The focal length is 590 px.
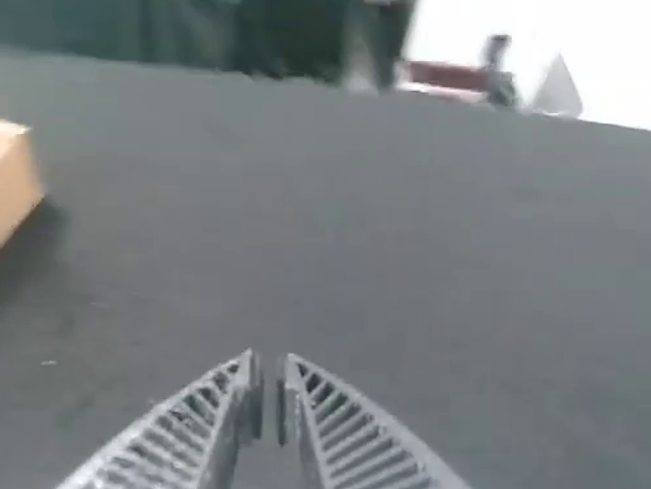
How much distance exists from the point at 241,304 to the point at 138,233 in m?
0.075

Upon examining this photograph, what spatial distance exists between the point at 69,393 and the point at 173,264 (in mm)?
85

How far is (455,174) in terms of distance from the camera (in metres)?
0.385

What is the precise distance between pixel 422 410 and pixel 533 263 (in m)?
0.118

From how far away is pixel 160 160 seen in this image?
365mm

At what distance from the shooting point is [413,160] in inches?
15.36

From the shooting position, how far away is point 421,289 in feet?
1.064

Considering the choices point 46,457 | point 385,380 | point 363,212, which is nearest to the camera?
point 46,457

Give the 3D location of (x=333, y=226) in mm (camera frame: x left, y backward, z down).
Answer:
(-5, -346, -10)

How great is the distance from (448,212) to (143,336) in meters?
0.193

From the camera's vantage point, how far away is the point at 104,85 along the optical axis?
15.98 inches

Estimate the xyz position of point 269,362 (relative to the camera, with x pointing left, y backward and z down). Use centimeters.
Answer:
(2.7, -28.6, 5.8)

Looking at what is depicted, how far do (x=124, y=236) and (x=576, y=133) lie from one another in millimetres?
310

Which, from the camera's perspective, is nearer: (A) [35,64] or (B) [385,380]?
(B) [385,380]

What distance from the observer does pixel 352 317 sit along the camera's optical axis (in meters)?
0.307

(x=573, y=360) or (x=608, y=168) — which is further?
(x=608, y=168)

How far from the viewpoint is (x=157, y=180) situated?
0.354m

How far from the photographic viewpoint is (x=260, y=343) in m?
0.291

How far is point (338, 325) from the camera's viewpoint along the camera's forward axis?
11.95 inches

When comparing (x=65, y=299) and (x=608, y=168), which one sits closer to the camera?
(x=65, y=299)

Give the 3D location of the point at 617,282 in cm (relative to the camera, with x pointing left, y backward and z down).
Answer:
(-16.4, -34.0, 2.2)

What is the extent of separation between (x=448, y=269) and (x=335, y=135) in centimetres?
12.3

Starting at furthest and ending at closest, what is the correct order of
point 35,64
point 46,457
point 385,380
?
point 35,64 → point 385,380 → point 46,457
